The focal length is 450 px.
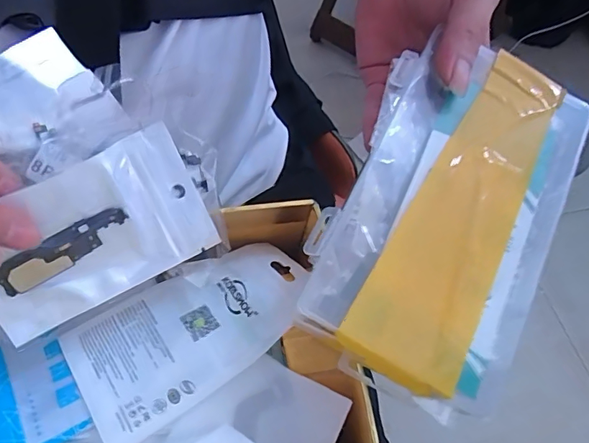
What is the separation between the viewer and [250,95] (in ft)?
1.222

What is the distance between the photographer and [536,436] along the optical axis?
0.910 metres

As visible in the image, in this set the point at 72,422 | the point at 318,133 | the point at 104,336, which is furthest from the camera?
the point at 318,133

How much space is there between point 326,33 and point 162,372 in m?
1.255

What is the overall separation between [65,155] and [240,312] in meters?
0.128

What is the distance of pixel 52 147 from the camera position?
0.217 metres

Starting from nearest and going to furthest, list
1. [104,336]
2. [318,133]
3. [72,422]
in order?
[72,422], [104,336], [318,133]

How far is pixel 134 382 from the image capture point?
246 mm

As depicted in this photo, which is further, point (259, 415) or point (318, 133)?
point (318, 133)

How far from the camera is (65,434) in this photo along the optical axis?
0.230m

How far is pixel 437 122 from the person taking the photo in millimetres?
258

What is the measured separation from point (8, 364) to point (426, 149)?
0.263m

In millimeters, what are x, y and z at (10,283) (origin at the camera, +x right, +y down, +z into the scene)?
(-140, 31, 214)

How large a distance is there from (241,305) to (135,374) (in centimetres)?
7.1

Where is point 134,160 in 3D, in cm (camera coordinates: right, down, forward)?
(-8.5, -3.2, 23.5)

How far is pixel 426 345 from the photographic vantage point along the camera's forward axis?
8.26 inches

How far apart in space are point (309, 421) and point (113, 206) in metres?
0.156

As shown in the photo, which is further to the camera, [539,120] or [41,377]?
[539,120]

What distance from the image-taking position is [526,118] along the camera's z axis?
0.270 metres

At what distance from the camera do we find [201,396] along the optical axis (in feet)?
0.797

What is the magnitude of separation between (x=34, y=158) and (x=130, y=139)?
4.7cm

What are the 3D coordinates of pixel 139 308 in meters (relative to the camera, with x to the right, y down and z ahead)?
(-0.095, 0.054, 0.270)
